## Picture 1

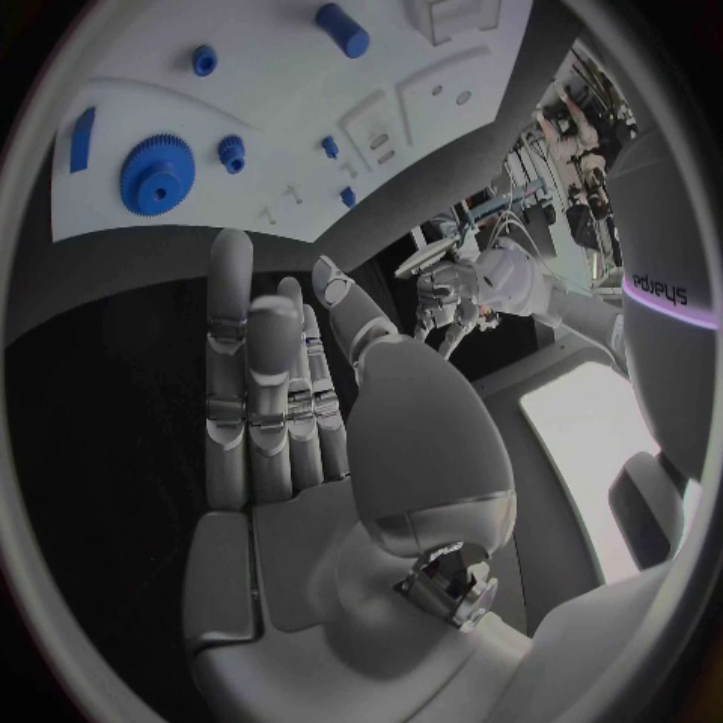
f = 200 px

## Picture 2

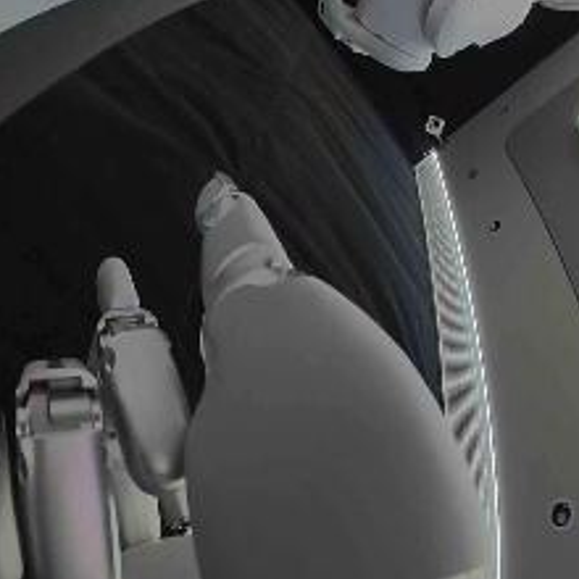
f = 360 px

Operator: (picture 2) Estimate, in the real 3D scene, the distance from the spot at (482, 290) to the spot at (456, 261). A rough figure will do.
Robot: 31 centimetres
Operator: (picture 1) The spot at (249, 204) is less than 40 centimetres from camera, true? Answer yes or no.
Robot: yes
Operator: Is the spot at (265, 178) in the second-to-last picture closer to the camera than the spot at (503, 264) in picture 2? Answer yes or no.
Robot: yes
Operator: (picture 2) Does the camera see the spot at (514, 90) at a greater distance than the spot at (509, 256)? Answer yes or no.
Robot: yes
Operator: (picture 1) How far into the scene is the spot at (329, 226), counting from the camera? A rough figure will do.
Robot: 35 centimetres
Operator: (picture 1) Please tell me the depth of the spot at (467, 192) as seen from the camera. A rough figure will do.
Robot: 50 centimetres
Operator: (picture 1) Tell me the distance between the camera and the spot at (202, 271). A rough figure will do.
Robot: 24 centimetres
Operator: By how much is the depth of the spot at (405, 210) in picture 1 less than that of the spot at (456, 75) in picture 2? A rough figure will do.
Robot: 218 centimetres
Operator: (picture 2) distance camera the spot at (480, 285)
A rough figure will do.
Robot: 191 centimetres
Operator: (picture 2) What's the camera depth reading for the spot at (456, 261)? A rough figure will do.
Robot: 214 centimetres
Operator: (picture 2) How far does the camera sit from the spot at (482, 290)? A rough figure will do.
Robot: 187 centimetres
